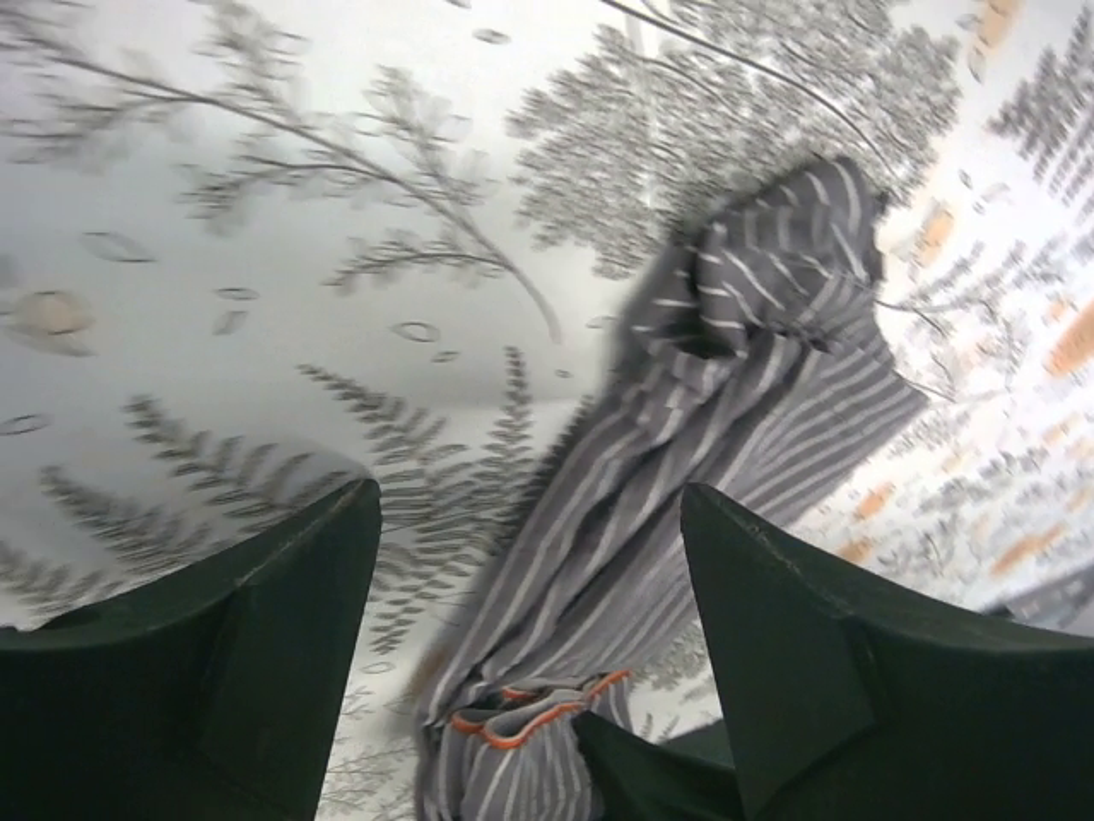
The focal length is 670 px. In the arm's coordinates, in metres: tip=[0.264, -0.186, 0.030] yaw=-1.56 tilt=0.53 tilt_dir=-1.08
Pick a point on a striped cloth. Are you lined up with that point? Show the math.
Striped cloth: at (761, 389)
Going straight down, the gripper lands at: (494, 452)
Error right in the image ≈ 0.064 m
Error up in the image ≈ 0.010 m
Image right, in the arm's axes = (cos(yaw), sin(yaw)) = (cos(-1.56), sin(-1.56)) = (0.011, -1.000)
Image up, in the arm's axes = (-sin(yaw), cos(yaw)) = (1.000, 0.011)
Move = error right × image right + error up × image up = 0.064 × (0.011, -1.000) + 0.010 × (1.000, 0.011) = (0.011, -0.064) m
Goal = tip + move = (0.264, -0.186) + (0.011, -0.064) = (0.275, -0.250) m
Distance to move = √(0.011² + (-0.064)²) = 0.065 m
Lined up (within 0.02 m)? 0.065 ≥ 0.02, so no
